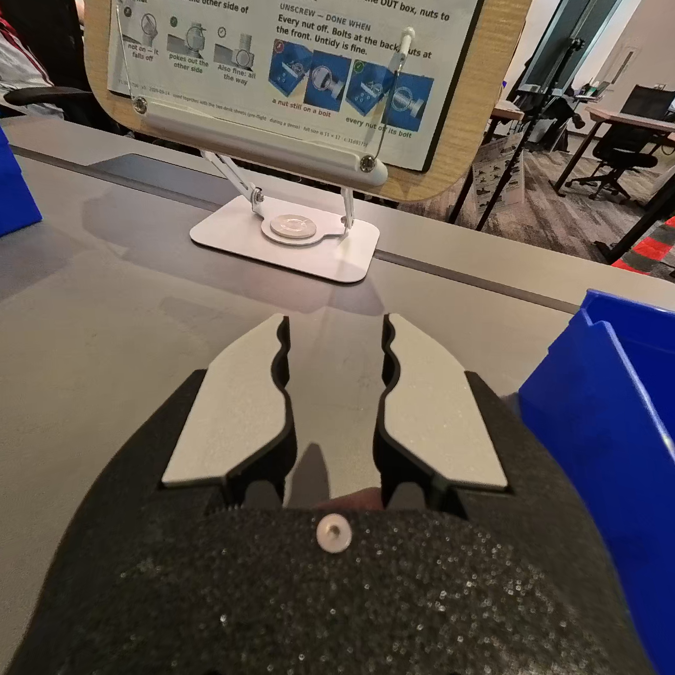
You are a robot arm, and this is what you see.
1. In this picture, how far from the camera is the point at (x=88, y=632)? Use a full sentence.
The point at (x=88, y=632) appears at a camera distance of 3.9 cm.
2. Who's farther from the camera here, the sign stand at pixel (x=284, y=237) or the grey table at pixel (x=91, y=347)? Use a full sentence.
Between the sign stand at pixel (x=284, y=237) and the grey table at pixel (x=91, y=347), the more distant from the lens is the sign stand.
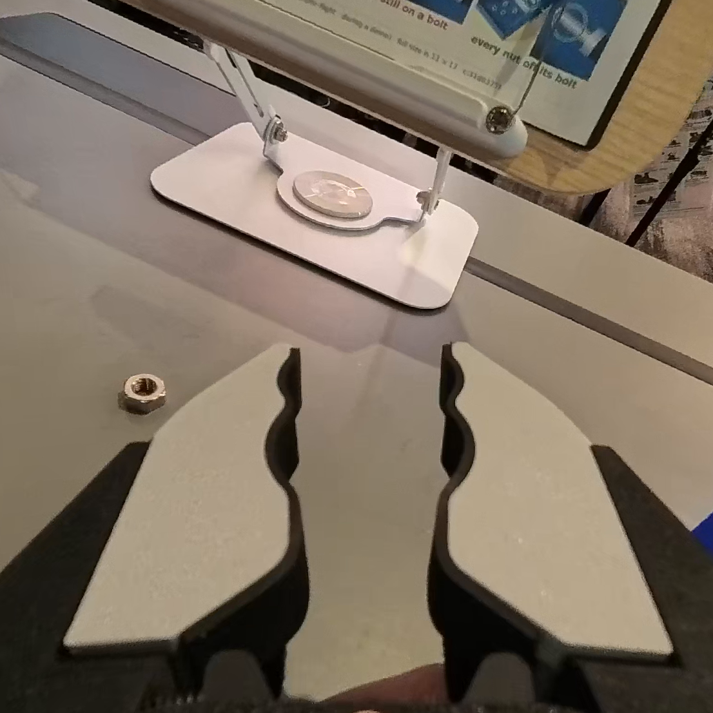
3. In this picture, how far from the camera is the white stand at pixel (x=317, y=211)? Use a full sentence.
The white stand at pixel (x=317, y=211) appears at a camera distance of 38.8 cm.
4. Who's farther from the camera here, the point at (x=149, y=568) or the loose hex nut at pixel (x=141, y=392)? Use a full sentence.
Between the point at (x=149, y=568) and the loose hex nut at pixel (x=141, y=392), the more distant from the lens is the loose hex nut at pixel (x=141, y=392).
